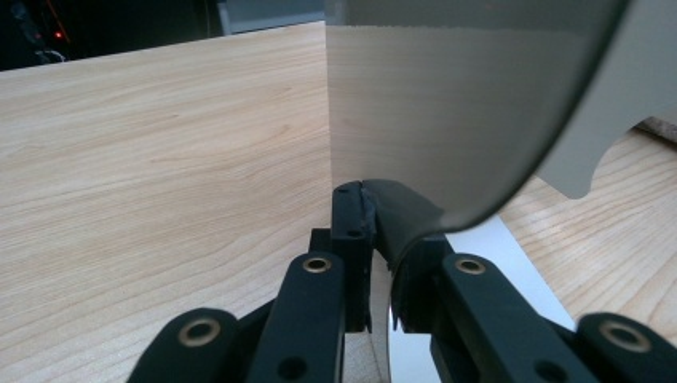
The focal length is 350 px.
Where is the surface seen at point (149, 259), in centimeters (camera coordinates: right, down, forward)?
(-9.4, 3.3, 17.1)

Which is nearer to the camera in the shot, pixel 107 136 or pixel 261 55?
pixel 107 136

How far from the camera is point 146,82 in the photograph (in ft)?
1.066

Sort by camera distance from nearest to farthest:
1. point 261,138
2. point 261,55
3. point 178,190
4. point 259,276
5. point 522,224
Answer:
1. point 259,276
2. point 522,224
3. point 178,190
4. point 261,138
5. point 261,55

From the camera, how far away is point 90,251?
175mm

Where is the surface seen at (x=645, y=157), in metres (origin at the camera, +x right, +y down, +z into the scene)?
(0.206, -0.023, 0.230)

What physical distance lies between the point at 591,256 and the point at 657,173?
0.326 ft

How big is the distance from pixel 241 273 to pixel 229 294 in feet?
0.038

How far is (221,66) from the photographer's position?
352mm

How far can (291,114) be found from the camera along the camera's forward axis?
278mm

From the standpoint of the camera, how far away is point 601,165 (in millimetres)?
224

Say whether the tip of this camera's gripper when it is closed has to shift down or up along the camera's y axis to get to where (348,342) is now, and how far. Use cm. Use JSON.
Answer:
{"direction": "down", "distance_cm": 4.8}

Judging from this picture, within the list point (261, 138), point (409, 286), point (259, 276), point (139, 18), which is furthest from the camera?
point (139, 18)

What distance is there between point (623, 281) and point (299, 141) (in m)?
0.199

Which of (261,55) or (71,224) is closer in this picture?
(71,224)

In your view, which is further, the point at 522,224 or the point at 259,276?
the point at 522,224

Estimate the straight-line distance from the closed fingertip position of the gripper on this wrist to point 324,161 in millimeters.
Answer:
121

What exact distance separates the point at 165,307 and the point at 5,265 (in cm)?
9.0

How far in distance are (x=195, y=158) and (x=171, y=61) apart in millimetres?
190

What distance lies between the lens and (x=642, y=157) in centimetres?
23.0

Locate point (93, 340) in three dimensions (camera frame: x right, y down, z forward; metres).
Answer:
(-0.100, 0.061, 0.140)

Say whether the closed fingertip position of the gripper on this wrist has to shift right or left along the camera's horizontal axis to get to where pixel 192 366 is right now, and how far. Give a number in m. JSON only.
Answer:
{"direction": "left", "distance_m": 0.032}

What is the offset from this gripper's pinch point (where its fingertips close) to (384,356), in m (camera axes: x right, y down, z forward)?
(0.006, 0.049, 0.005)

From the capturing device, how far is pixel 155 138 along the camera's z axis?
0.253m

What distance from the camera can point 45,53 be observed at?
4.187 ft

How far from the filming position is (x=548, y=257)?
0.170 m

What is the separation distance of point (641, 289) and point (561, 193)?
0.212 ft
